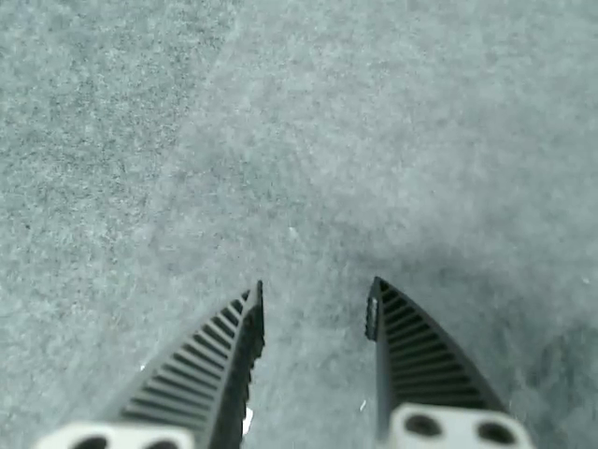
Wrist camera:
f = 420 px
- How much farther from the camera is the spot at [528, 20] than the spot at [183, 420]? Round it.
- Estimated 0.14 metres.
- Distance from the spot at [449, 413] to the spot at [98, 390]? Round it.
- The distance is about 0.17 metres.
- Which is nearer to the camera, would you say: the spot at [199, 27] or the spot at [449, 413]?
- Looks like the spot at [449, 413].
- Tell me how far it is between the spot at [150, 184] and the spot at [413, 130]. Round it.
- 0.13 metres
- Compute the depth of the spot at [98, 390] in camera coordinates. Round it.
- The spot at [98, 390] sits about 0.19 metres away.
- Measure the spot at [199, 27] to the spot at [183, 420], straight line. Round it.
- I'd say 0.21 metres.
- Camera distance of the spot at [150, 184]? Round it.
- 0.21 metres from the camera.
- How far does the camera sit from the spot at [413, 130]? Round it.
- Maybe 0.21 metres.
